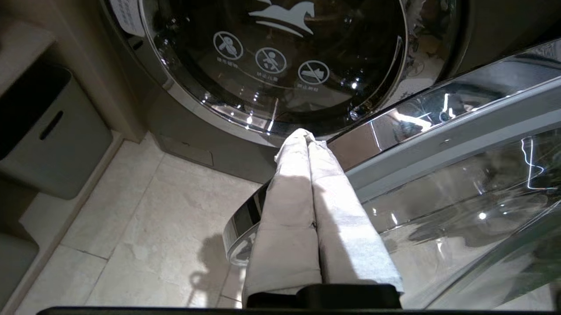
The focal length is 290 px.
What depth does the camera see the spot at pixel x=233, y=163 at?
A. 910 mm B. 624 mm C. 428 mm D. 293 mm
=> A
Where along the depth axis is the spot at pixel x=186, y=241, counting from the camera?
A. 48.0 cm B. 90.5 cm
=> B
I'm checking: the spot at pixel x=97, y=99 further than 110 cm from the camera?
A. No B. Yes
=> A
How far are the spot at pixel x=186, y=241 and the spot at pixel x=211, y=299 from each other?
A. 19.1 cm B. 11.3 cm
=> A
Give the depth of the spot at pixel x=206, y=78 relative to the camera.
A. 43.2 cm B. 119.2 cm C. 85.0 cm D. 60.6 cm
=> D
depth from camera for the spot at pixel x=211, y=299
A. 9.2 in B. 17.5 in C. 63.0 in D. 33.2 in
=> D
